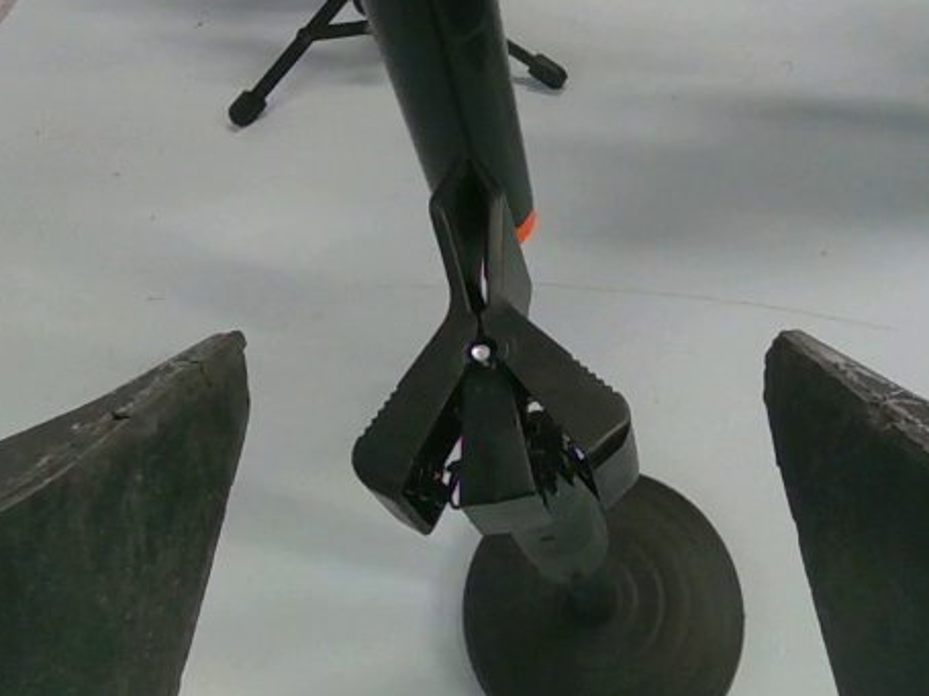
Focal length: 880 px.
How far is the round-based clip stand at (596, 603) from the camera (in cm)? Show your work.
Real size ≈ 10.8 cm
Edges: (464, 603), (742, 603)
Size in pixels = 742 - 464 = 278 px
Depth = focal length * real size / size in pixels = 880 * 10.8 / 278 = 34.2 cm
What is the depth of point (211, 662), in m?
0.366
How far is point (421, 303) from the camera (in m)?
0.441
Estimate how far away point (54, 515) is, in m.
0.086
